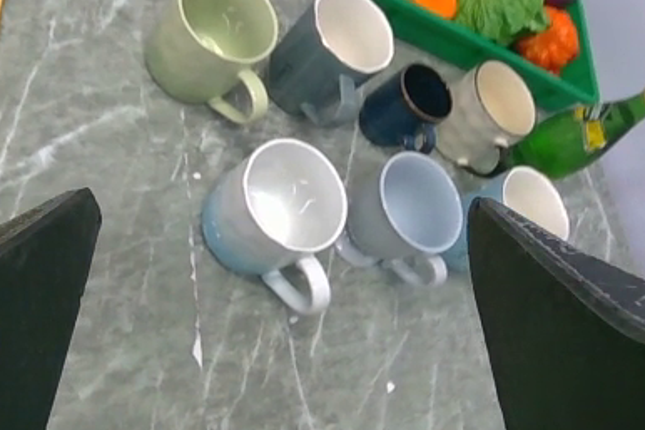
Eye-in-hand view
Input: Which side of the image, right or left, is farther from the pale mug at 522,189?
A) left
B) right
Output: A) left
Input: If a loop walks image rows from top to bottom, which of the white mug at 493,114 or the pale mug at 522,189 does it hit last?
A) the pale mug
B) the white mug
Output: A) the pale mug
